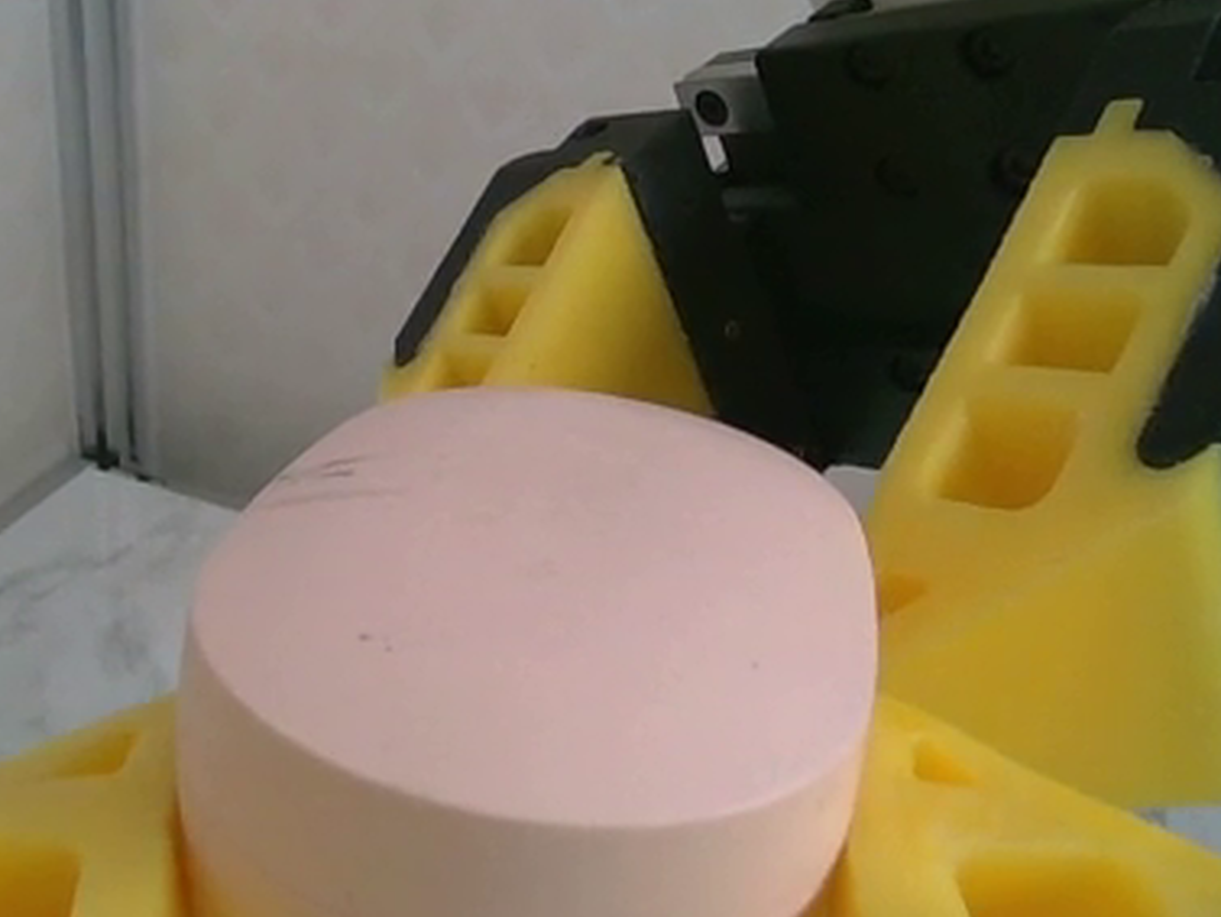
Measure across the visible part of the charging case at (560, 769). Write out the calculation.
True size ≈ 3.5 cm
Edge pixels: (178, 698), (849, 824)
Size in the image = √((849 - 178)² + (824 - 698)²) = 683 px
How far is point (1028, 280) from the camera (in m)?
0.110
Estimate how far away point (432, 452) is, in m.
0.084
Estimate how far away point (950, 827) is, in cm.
6.8
